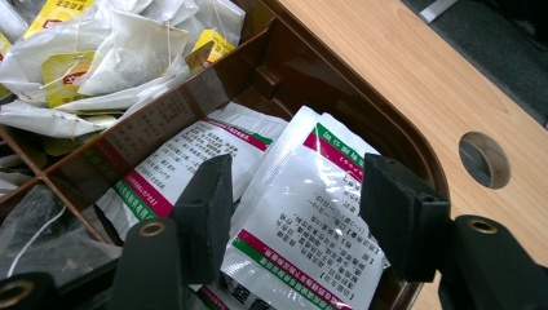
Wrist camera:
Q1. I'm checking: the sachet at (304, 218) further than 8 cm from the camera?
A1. Yes.

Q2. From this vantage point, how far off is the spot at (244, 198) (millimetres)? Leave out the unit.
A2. 110

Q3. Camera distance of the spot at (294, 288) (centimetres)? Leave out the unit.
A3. 10.1

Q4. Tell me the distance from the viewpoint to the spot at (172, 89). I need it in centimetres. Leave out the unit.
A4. 12.1

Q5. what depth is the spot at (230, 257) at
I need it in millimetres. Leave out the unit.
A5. 100

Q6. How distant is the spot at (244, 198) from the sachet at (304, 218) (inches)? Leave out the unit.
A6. 1.0

